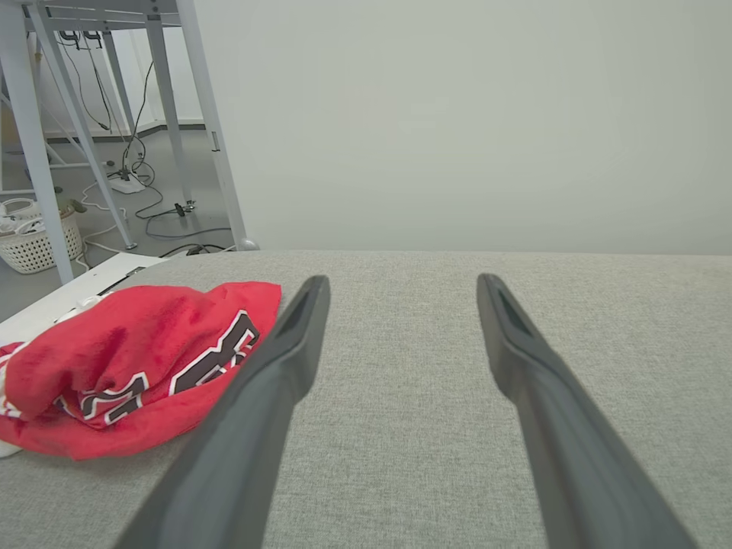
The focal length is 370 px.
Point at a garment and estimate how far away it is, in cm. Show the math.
Pixel: (94, 391)
Edges: (73, 316), (135, 452)
Span in pixels = √((135 - 73)² + (452 - 316)²) = 149 px
Real span ≈ 8.5 cm
Depth = focal length · real span / span in pixels = 370 · 8.5 / 149 = 21.1 cm
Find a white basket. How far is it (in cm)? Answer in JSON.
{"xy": [24, 250], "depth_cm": 107.6}
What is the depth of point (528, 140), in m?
0.588
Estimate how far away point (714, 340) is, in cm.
30.2
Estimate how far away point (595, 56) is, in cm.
51.6
